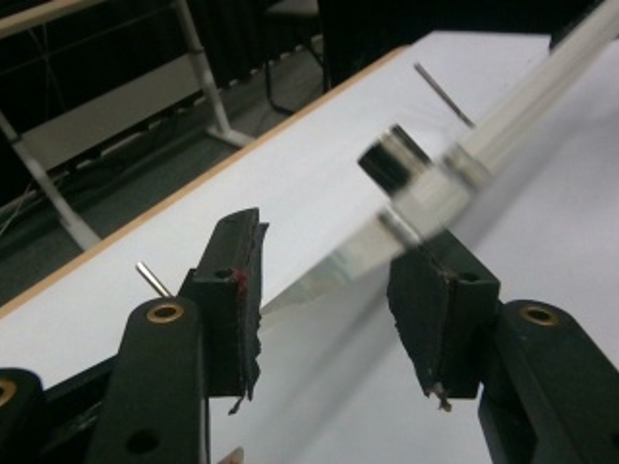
Is the separation between pixel (10, 258) and the camera under 100 inches? True or false?
true
Which of pixel (372, 101) or pixel (281, 72) is the shorter distance from the camera? Reply in plain English.
Of pixel (281, 72) and pixel (372, 101), the one nearer the lens is pixel (372, 101).
Give me the depth of pixel (616, 236). Give it in inches. Reply in plain English.
The z-distance from the camera to pixel (616, 236) is 10.9 inches.
Which would the camera see as farther away: pixel (519, 434) or pixel (571, 128)? Reply in plain English.
Between pixel (519, 434) and pixel (571, 128), the greater distance from the camera belongs to pixel (571, 128).
Pixel (33, 124) is how far from the camera in inches? Reply in plain English.
The scene depth at pixel (33, 124) is 63.2 inches.
